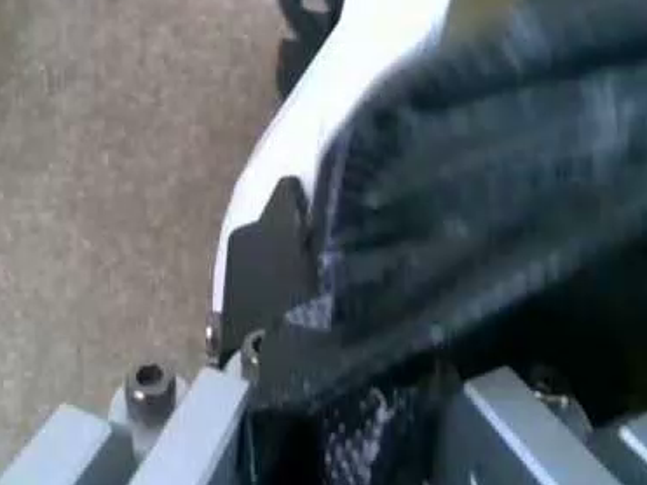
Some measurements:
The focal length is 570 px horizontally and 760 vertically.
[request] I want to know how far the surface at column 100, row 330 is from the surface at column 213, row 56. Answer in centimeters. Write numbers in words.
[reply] seventeen centimetres
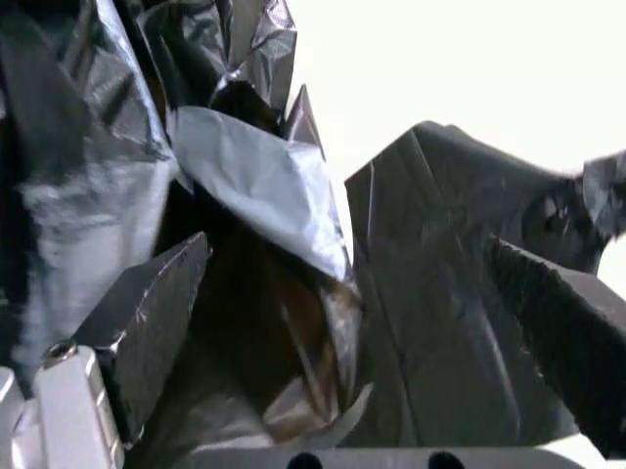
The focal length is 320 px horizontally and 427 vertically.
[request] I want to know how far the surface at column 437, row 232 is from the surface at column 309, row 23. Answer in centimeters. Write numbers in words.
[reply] forty-one centimetres
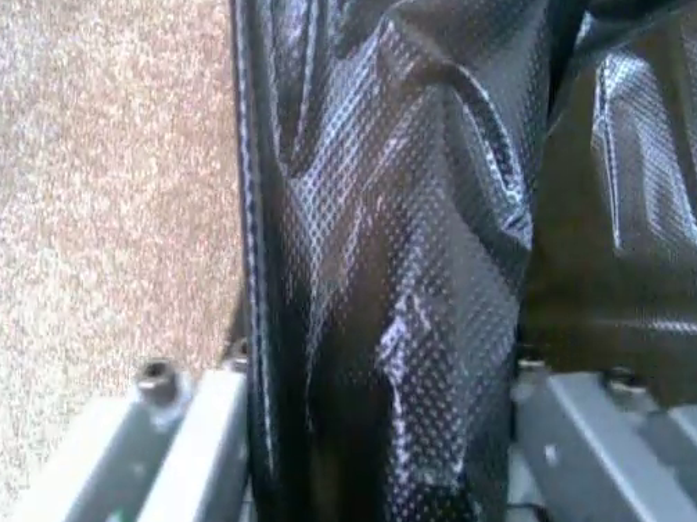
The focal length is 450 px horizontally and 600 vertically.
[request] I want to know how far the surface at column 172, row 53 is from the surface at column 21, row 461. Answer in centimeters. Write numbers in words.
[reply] twenty-two centimetres
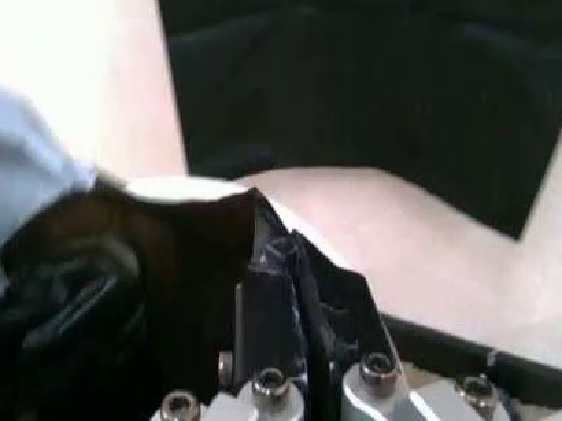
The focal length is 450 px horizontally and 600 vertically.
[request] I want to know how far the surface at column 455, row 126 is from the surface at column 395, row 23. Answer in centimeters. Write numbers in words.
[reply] eight centimetres
